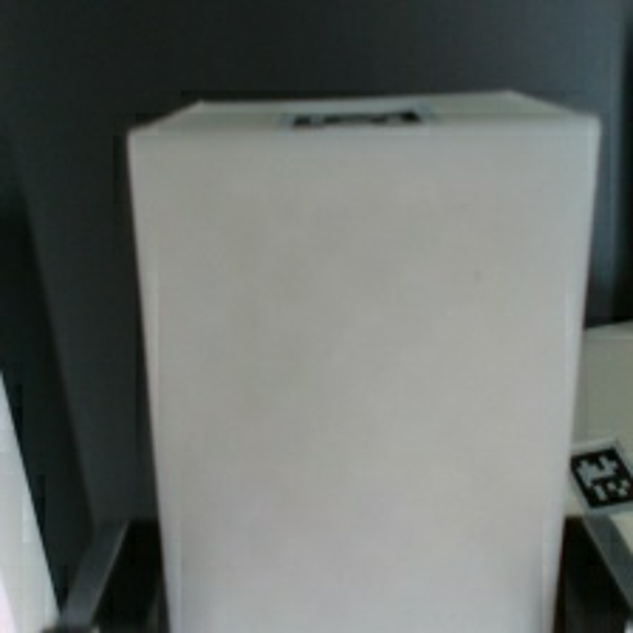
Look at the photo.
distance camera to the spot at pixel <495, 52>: 213 mm
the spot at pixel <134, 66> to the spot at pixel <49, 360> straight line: 105 mm
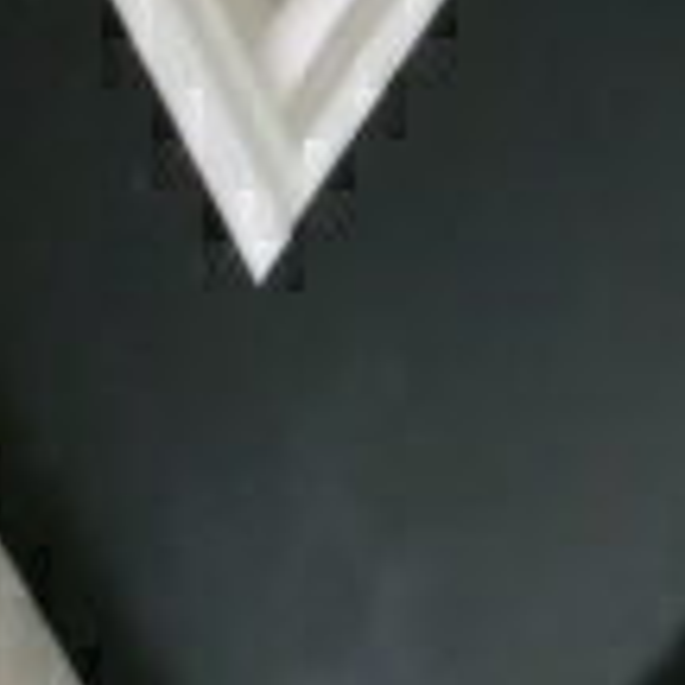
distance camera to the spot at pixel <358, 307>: 203 mm
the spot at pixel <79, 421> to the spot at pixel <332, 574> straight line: 55 mm
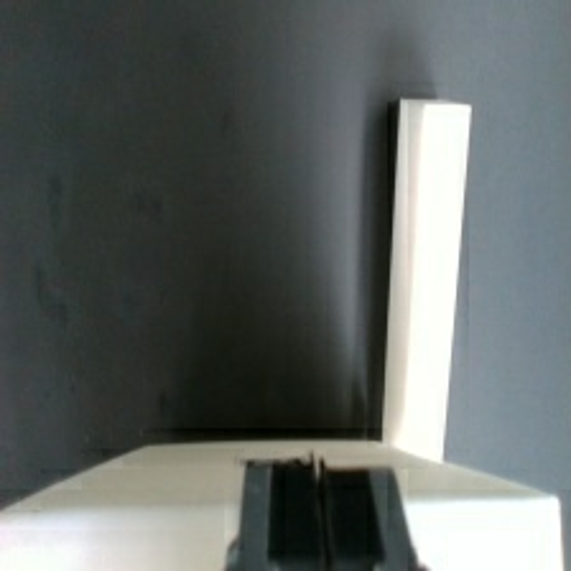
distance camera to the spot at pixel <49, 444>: 210 mm
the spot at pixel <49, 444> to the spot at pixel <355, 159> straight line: 178 mm
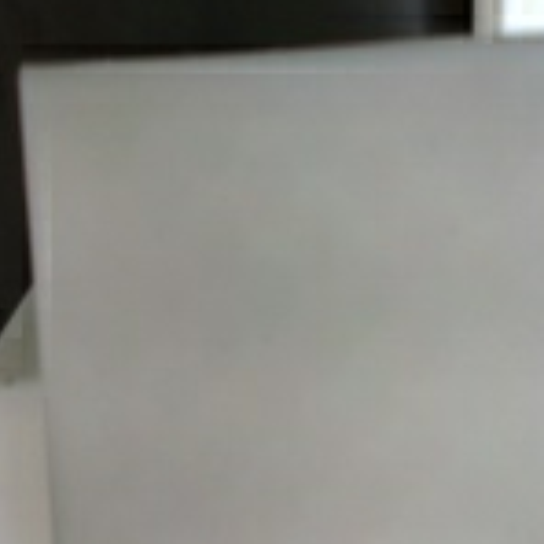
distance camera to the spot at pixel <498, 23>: 197 mm
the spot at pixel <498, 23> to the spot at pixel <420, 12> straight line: 31 mm
